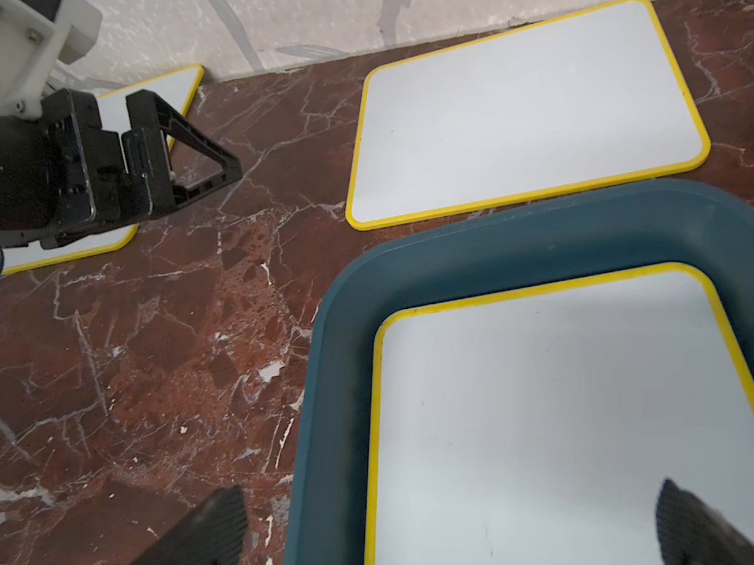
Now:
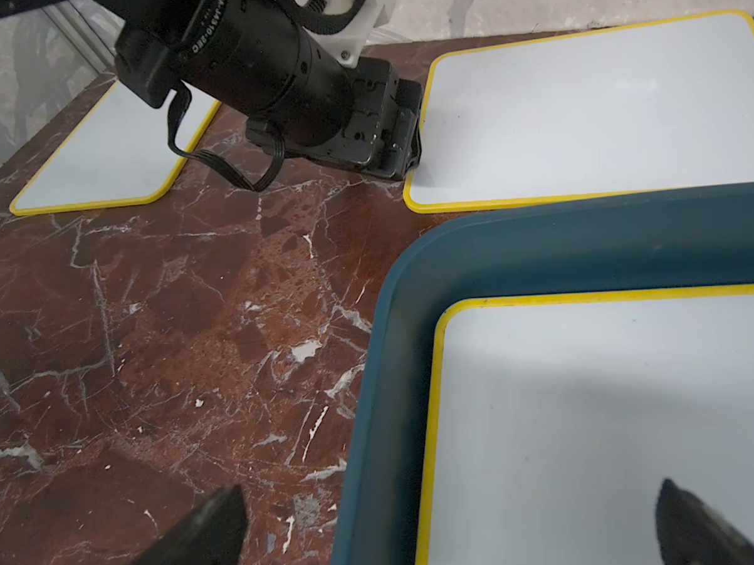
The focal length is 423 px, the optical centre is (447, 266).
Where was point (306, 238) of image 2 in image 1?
[263, 266]
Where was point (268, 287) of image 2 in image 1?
[234, 316]
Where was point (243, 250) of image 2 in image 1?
[208, 285]
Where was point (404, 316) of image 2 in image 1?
[341, 334]
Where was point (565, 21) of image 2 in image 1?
[488, 20]
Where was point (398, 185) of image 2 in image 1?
[341, 206]
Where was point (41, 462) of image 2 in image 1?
[53, 499]
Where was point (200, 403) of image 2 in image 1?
[185, 430]
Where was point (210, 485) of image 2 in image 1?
[200, 498]
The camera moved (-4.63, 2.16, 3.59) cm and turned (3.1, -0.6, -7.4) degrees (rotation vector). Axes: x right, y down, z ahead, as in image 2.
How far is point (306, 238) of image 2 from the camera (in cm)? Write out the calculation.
In image 1: (263, 266)
Lens distortion: small
Corrected for the turn = (263, 266) rotated by (-3.1, 0.6, 7.4) degrees = (268, 265)
Parallax in x = 268 - 306 = -38 px
Pixels from centre = 268 - 447 = -179 px
Depth = (focal length * move right - pixels from centre * move ahead) / parallax = (423 * (-4.63) - (-179) * 3.59) / (-38) = (-1958.49 - (-642.61)) / (-38) = -1315.88 / (-38) = 34.6 cm
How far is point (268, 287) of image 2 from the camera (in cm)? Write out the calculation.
In image 1: (234, 316)
Lens distortion: small
Corrected for the turn = (234, 316) rotated by (-3.1, 0.6, 7.4) degrees = (232, 311)
Parallax in x = 232 - 268 = -36 px
Pixels from centre = 232 - 447 = -215 px
Depth = (focal length * move right - pixels from centre * move ahead) / parallax = (423 * (-4.63) - (-215) * 3.59) / (-36) = (-1958.49 - (-771.85)) / (-36) = -1186.64 / (-36) = 33.0 cm
